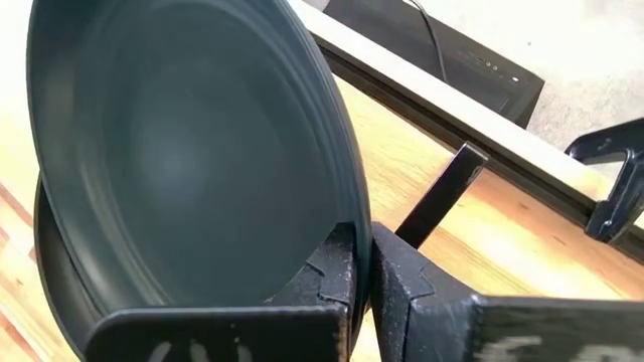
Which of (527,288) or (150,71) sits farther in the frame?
(527,288)

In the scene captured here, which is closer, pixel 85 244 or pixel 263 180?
pixel 263 180

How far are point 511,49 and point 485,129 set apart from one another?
1002 mm

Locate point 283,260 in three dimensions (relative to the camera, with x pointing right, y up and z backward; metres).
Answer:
(-0.018, -0.032, -0.134)

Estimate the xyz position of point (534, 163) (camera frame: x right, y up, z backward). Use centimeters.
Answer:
(16.6, 1.5, -26.0)

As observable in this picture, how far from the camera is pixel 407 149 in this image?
0.167 meters

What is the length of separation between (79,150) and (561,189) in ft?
1.104

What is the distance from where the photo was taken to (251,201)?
0.453ft

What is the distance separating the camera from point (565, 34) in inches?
40.22

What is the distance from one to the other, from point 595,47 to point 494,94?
68.7cm

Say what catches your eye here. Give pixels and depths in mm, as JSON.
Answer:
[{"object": "dark teal plate", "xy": [191, 151], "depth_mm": 149}]

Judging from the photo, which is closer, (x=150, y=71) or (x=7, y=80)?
(x=150, y=71)

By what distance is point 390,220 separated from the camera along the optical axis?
0.167 metres

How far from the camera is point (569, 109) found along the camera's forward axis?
101.1cm

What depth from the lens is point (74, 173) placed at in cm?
17.7

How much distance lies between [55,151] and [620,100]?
132.6 centimetres

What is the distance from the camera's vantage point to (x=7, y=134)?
1.467 feet

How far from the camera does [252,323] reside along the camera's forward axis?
0.035 m
